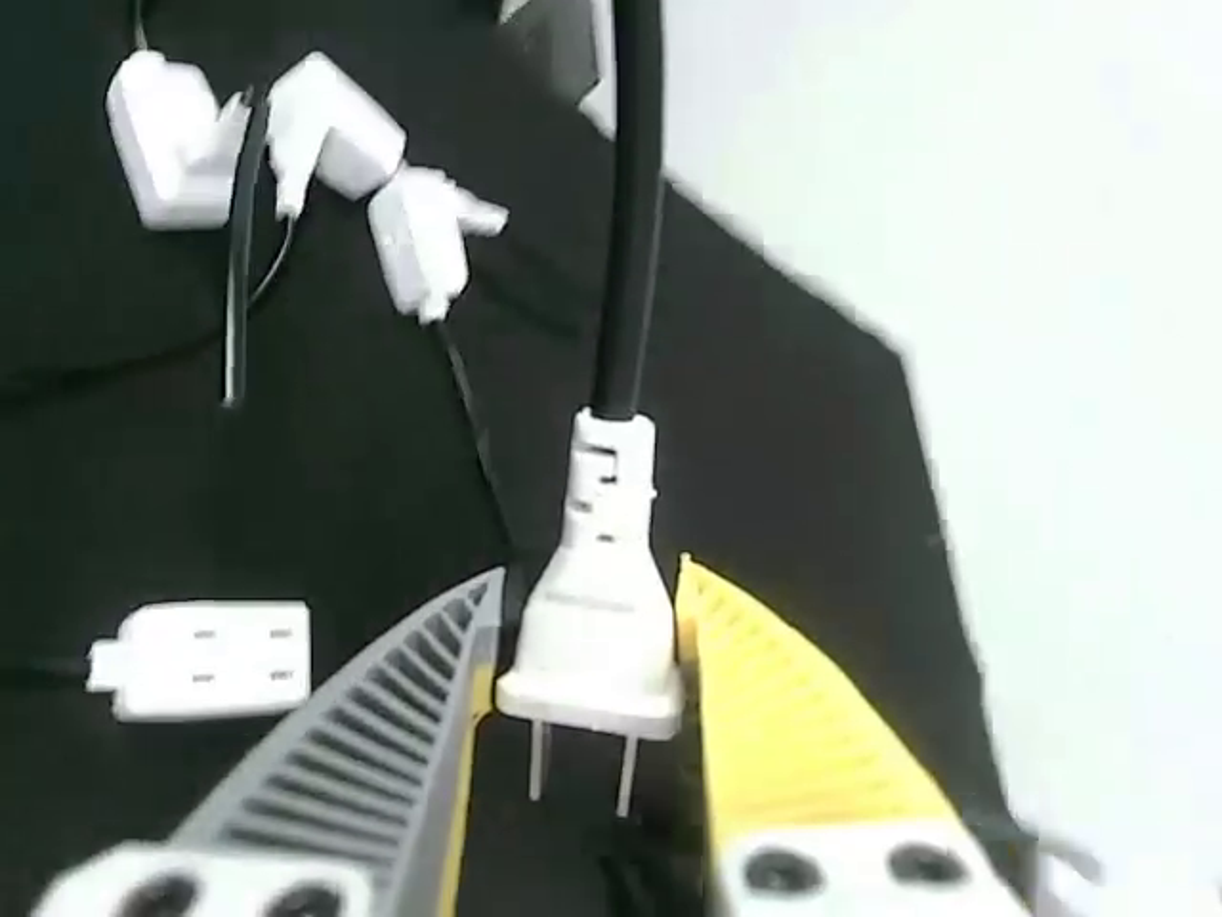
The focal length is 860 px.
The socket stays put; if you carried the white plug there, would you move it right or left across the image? left
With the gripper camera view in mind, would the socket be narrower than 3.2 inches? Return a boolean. True
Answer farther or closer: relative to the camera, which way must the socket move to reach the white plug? closer
